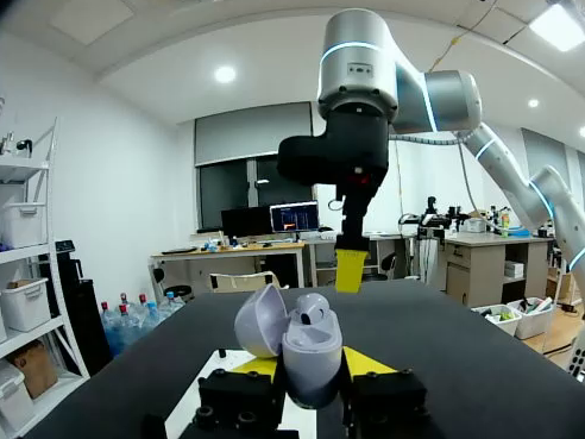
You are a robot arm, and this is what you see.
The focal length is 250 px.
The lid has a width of 2.2 cm.
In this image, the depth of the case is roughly 9.3 cm.
